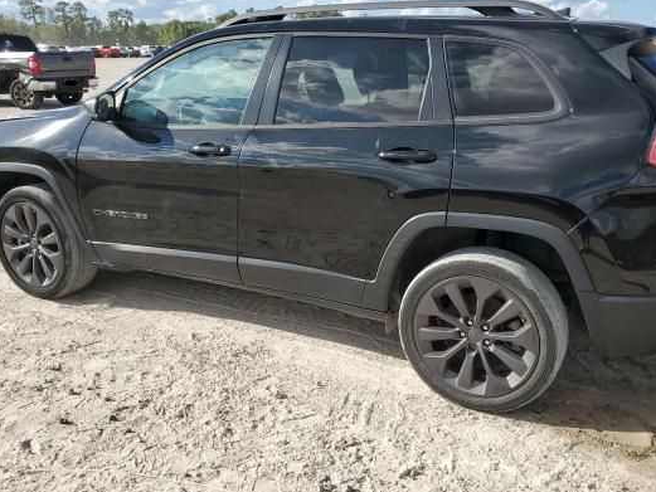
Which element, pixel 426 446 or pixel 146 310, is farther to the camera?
pixel 146 310

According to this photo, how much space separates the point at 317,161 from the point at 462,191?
78cm

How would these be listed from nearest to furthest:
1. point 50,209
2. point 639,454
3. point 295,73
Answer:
point 639,454 → point 295,73 → point 50,209

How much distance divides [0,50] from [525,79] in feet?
53.8

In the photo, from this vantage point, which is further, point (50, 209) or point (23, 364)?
point (50, 209)

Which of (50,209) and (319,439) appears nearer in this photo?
(319,439)

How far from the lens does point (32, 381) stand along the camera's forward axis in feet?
11.4

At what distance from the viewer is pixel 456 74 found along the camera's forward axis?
3.15 m

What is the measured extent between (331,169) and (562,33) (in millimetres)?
1245

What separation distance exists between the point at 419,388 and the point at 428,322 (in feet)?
1.30

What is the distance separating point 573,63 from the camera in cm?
288

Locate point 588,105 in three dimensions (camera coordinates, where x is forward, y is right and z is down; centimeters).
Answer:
(281, 113, -61)

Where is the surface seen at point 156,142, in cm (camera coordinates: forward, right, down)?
(388, -99, -60)

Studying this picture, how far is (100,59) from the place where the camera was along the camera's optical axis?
6839cm

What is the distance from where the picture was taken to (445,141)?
3.08 metres

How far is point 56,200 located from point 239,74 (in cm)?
153

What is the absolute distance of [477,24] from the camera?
10.3 ft

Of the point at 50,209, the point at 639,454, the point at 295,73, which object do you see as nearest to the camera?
the point at 639,454

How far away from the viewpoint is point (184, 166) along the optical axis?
3.76 metres

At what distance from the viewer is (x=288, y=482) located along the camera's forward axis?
267cm

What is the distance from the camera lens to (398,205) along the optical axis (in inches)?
125

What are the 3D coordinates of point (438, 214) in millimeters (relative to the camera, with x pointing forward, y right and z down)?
(3088, 522, -148)

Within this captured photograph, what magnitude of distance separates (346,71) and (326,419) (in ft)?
5.81
